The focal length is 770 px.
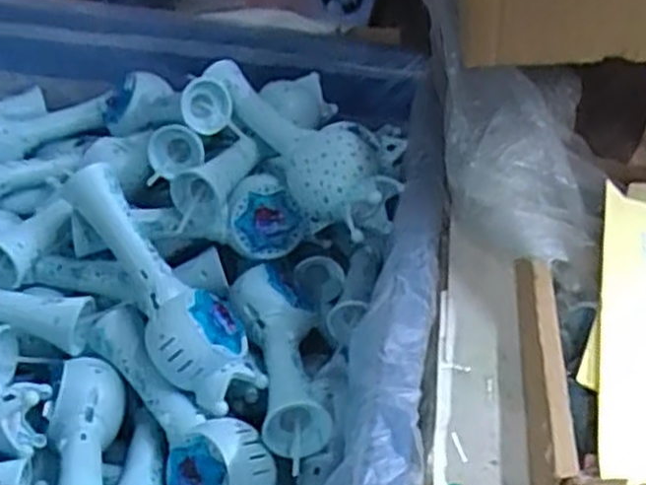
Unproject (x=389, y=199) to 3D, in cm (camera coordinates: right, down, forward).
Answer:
(5.6, -3.6, 65.8)

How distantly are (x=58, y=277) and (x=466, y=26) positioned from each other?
1.301 feet

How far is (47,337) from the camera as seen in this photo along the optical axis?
637 millimetres

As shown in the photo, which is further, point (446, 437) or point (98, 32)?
point (98, 32)

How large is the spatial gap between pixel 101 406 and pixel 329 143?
0.938 ft

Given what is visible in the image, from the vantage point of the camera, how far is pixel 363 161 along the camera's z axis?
0.66 meters

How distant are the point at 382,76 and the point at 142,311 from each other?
1.270ft

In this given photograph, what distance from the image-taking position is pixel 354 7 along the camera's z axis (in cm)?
98.3

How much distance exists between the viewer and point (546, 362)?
428 millimetres

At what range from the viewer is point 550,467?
38.3 cm

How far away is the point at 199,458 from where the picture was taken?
0.54m

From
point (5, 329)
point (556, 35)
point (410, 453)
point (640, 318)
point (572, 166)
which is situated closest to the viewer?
point (410, 453)

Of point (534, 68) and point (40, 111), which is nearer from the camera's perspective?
point (534, 68)

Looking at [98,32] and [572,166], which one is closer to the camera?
[572,166]

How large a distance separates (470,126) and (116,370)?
0.34 metres

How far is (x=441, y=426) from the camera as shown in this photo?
46.7 centimetres

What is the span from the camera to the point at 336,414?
59.2 centimetres

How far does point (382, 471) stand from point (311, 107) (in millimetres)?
466

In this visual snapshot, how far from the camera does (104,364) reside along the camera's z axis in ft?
2.04

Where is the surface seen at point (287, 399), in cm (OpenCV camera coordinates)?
(-2.6, 11.2, 55.0)

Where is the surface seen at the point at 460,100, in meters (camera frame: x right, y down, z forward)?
(0.105, -0.109, 0.596)

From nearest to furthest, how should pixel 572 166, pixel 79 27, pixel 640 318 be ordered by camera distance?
pixel 640 318, pixel 572 166, pixel 79 27

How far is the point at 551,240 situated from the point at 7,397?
39.8 cm
